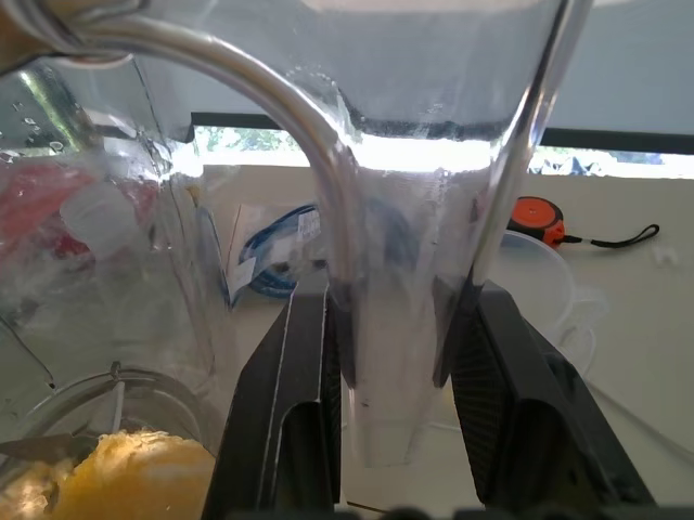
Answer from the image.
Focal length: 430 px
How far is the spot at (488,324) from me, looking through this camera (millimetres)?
71 millimetres.

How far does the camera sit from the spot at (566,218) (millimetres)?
439 millimetres.

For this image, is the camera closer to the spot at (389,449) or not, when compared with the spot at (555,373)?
No.

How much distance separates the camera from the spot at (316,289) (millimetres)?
79 millimetres.

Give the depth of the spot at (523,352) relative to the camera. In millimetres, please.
66 millimetres.

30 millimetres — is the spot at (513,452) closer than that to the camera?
No.

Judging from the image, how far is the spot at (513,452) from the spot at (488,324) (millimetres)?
20 millimetres.

